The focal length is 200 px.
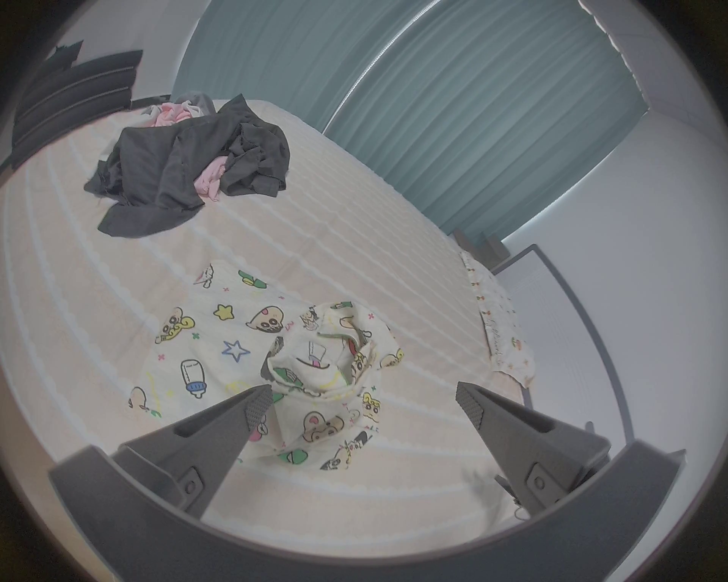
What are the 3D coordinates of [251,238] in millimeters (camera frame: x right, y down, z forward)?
(-197, -94, 314)

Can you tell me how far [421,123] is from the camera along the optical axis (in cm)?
102.0

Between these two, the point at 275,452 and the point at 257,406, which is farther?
the point at 275,452

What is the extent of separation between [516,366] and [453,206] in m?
1.22

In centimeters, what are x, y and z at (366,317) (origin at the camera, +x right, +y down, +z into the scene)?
(0.5, 3.5, 25.6)

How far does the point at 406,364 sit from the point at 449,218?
4.714 ft

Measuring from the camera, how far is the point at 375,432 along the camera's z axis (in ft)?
0.82

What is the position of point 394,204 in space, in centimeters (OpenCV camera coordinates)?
(15.3, -42.0, 90.0)

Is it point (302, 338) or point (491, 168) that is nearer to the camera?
point (302, 338)

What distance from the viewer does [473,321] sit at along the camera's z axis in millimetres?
709

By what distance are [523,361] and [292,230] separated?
980 mm

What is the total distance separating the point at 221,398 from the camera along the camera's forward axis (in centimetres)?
14.5

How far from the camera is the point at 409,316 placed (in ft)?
1.54

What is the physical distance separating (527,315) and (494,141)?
117.3 cm

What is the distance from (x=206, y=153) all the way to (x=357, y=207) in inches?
18.31

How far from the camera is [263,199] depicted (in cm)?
38.3

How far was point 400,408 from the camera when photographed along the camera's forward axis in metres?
0.31

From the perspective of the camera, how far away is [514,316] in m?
0.92

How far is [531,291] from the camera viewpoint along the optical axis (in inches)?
39.88

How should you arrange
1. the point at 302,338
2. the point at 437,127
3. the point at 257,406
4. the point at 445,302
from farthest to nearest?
the point at 437,127 > the point at 445,302 > the point at 302,338 > the point at 257,406

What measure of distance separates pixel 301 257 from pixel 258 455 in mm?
316

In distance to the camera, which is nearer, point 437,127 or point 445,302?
point 445,302

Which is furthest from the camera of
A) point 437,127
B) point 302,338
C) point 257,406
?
point 437,127
